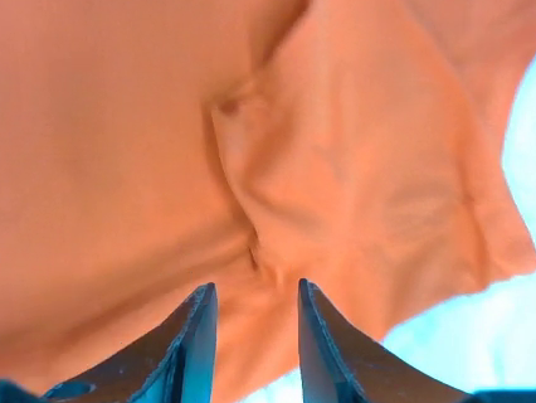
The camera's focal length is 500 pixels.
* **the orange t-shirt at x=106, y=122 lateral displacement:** 6.9 centimeters left.
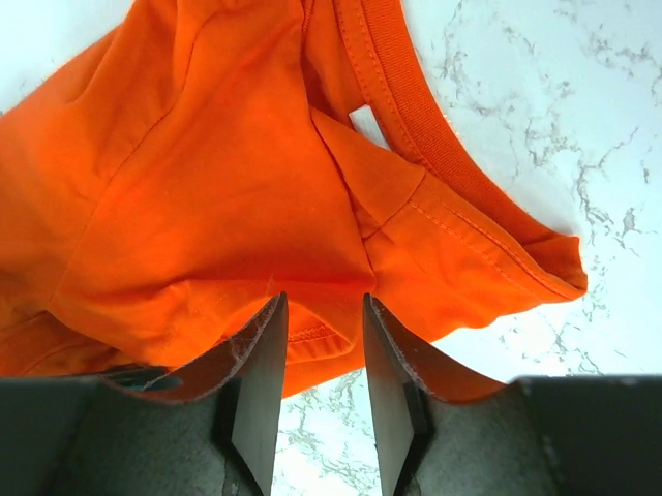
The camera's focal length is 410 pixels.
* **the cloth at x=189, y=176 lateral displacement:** 6.6 centimeters left.
